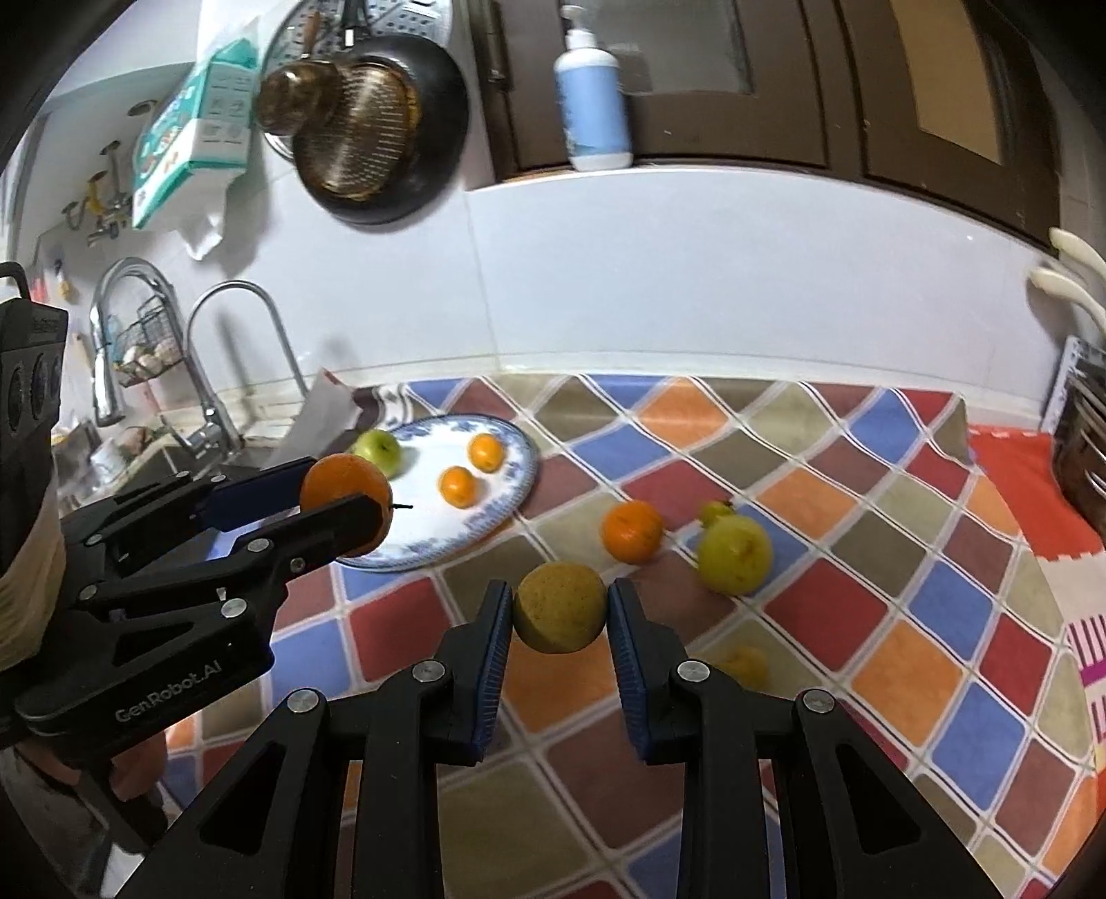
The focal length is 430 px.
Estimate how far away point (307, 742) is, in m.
0.06
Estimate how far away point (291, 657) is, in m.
0.24
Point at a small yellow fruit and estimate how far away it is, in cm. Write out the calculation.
Position in the image: (562, 597)
Edge pixels: (559, 562), (559, 653)
Apparent span = 653 - 562 = 91 px
Physical span ≈ 2.6 cm
Depth = focal length × physical span / apparent span = 430 × 2.6 / 91 = 12.3 cm
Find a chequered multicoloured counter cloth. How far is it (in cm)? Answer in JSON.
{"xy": [904, 597], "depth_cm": 20.9}
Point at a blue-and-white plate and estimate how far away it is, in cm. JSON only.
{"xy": [432, 532], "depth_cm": 31.9}
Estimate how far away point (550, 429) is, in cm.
42.6
